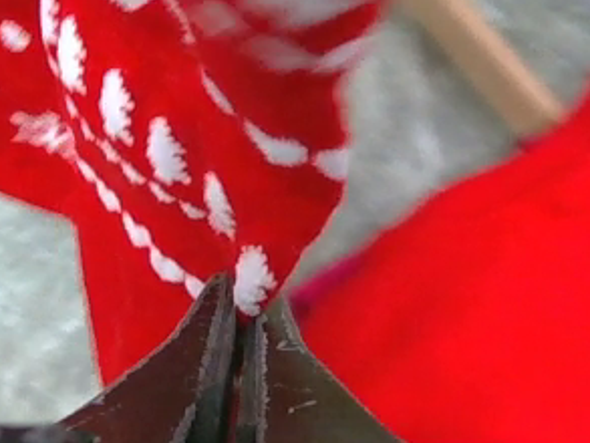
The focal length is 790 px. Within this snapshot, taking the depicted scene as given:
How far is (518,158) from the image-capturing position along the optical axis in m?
0.336

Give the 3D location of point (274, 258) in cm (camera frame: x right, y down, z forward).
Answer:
(-0.3, 0.6, 12.2)

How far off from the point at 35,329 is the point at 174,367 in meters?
0.206

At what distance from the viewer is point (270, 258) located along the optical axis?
0.399 ft

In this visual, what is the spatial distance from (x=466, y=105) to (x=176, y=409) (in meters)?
0.334

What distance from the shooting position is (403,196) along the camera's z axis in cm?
35.8

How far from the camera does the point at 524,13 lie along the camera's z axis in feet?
1.441

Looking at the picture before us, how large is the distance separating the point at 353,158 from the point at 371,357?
12.3 centimetres

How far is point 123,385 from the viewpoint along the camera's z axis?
0.093m

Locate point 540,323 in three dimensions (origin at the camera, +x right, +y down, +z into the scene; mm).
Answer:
(88, 36, 284)

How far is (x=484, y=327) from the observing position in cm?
27.8

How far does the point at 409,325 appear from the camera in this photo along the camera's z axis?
0.896 ft

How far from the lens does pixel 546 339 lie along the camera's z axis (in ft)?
0.922

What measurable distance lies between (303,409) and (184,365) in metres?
0.021

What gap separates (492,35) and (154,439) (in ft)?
1.159

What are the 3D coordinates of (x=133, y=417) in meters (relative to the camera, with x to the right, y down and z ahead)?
(-0.017, 0.021, 0.083)

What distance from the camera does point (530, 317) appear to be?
0.284 metres

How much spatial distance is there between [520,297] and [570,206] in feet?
0.179
